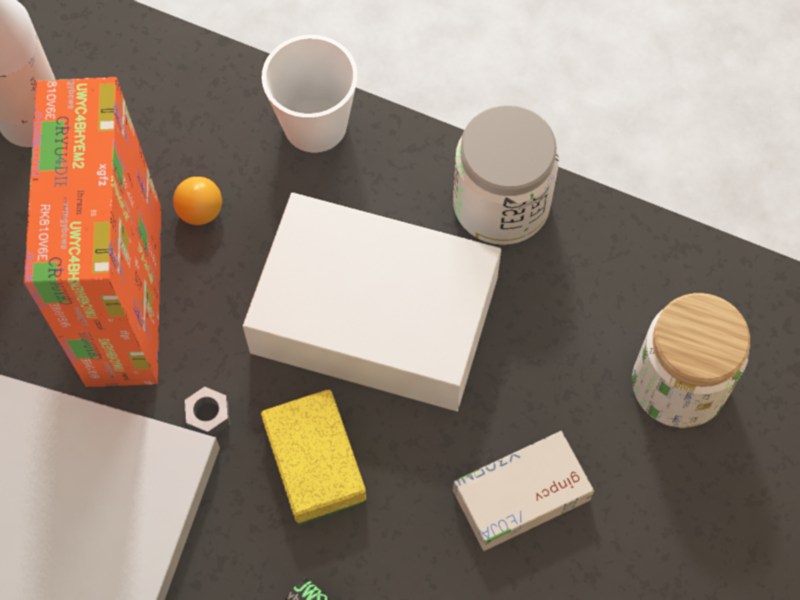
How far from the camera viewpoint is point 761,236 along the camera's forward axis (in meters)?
1.989

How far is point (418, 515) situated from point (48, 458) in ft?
0.941

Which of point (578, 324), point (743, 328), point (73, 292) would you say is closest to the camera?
point (73, 292)

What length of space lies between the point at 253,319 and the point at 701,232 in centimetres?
38.2

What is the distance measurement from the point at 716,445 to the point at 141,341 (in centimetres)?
45.3

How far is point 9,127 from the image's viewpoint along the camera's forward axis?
125.0cm

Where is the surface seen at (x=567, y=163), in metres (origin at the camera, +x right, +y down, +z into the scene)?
(0.228, -0.186, 2.033)

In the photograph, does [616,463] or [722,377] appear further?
[616,463]

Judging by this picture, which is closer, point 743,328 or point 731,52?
point 743,328

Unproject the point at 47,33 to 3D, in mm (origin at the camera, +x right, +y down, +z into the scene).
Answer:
(-312, -236, 1322)

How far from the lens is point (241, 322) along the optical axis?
1214 millimetres

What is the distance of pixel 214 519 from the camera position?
1150mm

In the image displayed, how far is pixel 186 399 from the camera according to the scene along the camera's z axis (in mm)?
1170

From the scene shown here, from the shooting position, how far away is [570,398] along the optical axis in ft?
3.894

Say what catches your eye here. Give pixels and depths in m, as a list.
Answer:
- box [372,301]: 1.155 m

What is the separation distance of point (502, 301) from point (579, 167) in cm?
84.7

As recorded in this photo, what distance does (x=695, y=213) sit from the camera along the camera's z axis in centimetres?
200.3

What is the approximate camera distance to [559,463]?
1.137 m
